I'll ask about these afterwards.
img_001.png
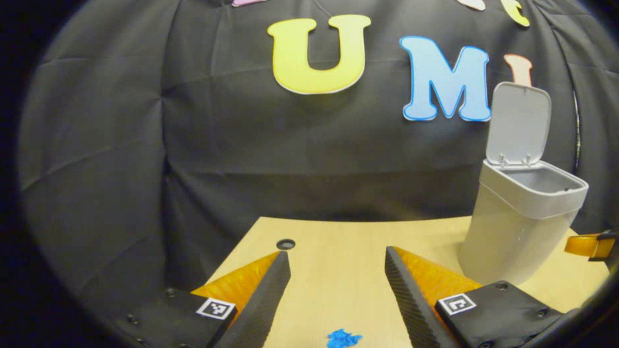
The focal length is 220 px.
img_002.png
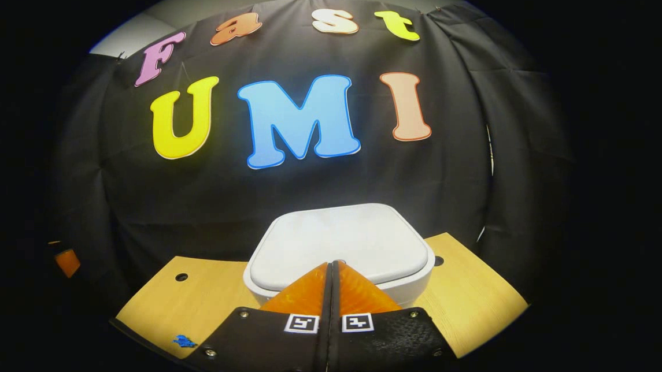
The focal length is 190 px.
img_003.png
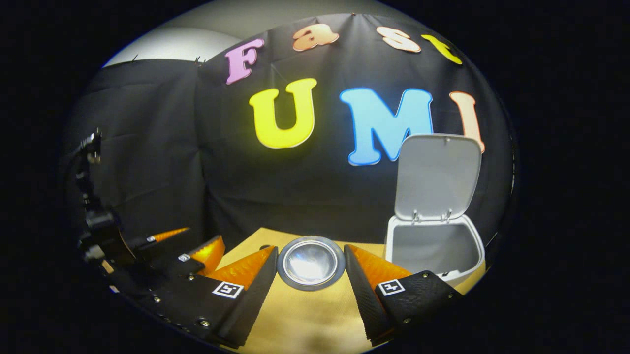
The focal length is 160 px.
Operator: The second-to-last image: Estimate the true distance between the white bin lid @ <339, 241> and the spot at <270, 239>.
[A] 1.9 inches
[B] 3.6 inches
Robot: [B] 3.6 inches
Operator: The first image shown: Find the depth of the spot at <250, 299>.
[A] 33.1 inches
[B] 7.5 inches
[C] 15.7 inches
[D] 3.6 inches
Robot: [D] 3.6 inches
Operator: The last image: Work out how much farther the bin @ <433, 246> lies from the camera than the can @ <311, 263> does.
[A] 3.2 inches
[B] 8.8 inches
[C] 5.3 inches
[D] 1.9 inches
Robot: [C] 5.3 inches
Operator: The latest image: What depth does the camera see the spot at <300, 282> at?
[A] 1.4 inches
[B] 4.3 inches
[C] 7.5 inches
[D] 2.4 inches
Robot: [B] 4.3 inches
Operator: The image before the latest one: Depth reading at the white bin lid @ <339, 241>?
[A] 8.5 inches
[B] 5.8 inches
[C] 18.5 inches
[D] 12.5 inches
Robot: [A] 8.5 inches
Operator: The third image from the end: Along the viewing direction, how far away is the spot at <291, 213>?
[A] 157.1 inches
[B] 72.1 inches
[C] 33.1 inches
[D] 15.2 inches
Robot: [C] 33.1 inches
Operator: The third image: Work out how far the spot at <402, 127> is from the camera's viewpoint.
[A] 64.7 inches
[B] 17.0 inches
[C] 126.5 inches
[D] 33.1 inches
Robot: [B] 17.0 inches
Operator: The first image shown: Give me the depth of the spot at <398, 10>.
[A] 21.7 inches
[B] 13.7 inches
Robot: [A] 21.7 inches
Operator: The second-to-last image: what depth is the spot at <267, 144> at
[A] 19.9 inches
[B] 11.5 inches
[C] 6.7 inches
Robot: [A] 19.9 inches
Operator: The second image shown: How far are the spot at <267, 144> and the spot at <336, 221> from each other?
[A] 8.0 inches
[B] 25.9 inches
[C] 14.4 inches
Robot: [C] 14.4 inches
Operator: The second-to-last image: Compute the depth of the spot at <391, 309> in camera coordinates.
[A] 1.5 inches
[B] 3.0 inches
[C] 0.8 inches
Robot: [B] 3.0 inches
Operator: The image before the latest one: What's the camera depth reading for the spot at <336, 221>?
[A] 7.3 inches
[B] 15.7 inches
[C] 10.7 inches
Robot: [C] 10.7 inches
